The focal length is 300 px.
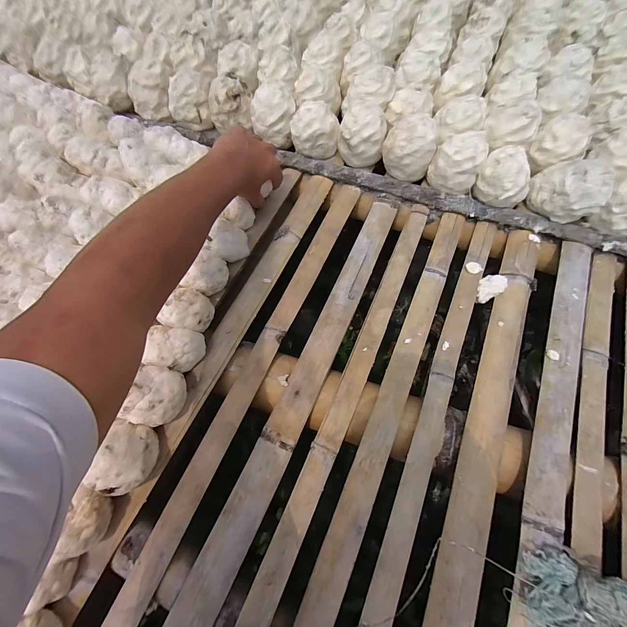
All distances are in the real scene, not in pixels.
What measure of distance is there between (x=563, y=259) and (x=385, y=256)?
274mm

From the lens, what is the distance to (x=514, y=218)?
49.9 centimetres

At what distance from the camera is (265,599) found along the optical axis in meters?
0.312

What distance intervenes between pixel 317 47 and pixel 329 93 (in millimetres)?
97

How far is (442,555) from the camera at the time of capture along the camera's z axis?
32.8cm

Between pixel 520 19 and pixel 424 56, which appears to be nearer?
pixel 424 56

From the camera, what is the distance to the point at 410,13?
65.9 centimetres

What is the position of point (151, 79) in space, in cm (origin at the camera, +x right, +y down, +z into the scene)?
(-31.0, -44.8, 58.3)

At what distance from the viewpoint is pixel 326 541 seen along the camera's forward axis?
33.3 cm

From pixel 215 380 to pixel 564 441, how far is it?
44.0 cm

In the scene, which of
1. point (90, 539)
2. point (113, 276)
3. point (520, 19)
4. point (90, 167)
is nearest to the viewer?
point (113, 276)

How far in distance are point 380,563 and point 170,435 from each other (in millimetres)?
283

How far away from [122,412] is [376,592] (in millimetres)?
335

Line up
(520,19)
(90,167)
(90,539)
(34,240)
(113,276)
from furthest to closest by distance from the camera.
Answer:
(520,19) > (90,167) > (34,240) > (90,539) > (113,276)

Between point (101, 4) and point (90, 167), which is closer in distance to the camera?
point (90, 167)

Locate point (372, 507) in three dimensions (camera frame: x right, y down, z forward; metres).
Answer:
(0.067, 0.220, 0.345)

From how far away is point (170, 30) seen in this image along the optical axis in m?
0.630

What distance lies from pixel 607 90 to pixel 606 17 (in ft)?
0.739

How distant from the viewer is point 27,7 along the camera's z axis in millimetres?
666

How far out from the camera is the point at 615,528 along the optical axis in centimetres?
33.8

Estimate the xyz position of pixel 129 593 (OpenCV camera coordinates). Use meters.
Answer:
(-0.194, 0.296, 0.321)

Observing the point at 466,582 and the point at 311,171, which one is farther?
the point at 311,171

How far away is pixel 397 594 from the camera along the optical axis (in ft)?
1.032
